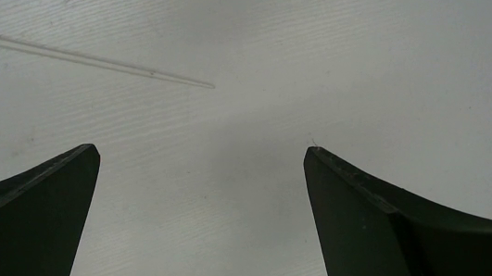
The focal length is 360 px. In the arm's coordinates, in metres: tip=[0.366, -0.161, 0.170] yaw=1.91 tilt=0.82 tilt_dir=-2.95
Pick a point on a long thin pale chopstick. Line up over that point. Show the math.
Long thin pale chopstick: at (6, 42)
Going straight down, the gripper lands at: (178, 119)
Error right in the image: about -0.132 m
Error up in the image: about 0.059 m
Image right, in the arm's axes = (cos(yaw), sin(yaw)) = (cos(1.91), sin(1.91)) = (-0.333, 0.943)
Image up, in the arm's axes = (-sin(yaw), cos(yaw)) = (-0.943, -0.333)
Move = error right * image right + error up * image up = -0.132 * (-0.333, 0.943) + 0.059 * (-0.943, -0.333) = (-0.012, -0.144) m
New position = tip + move = (0.366, -0.161) + (-0.012, -0.144) = (0.354, -0.305) m
Distance to move = sqrt((-0.012)^2 + (-0.144)^2) = 0.144 m
Lined up to begin with (within 0.02 m)? 0.144 >= 0.02, so no
